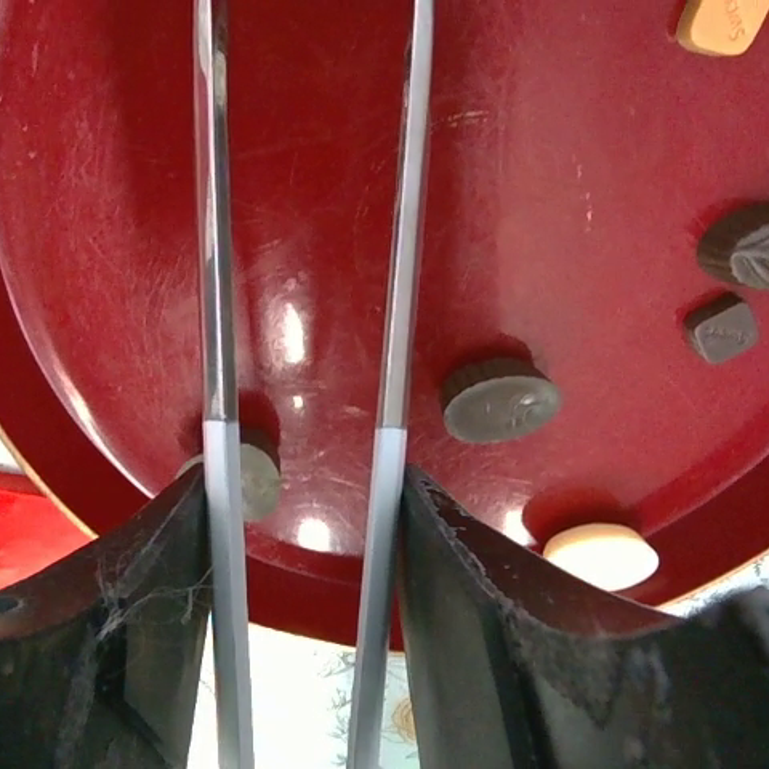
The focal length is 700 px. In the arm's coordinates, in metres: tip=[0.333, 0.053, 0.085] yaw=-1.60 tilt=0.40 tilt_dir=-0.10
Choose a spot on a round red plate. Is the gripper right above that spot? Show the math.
Round red plate: at (609, 135)
Going straight down, the gripper lands at: (299, 337)
Offset right in the image ≈ 0.088 m
Offset up in the image ≈ 0.060 m
Image right, in the arm's axes = (cos(yaw), sin(yaw)) = (cos(-1.60), sin(-1.60)) = (-0.029, -1.000)
Image up, in the arm's axes = (-sin(yaw), cos(yaw)) = (1.000, -0.029)
Move = offset right × image right + offset up × image up = 0.088 × (-0.029, -1.000) + 0.060 × (1.000, -0.029) = (0.057, -0.090) m
Target = tip + move = (0.333, 0.053) + (0.057, -0.090) = (0.390, -0.037) m
Distance to move = √(0.057² + (-0.090)²) = 0.107 m
Lined up (within 0.02 m)? 0.107 ≥ 0.02, so no
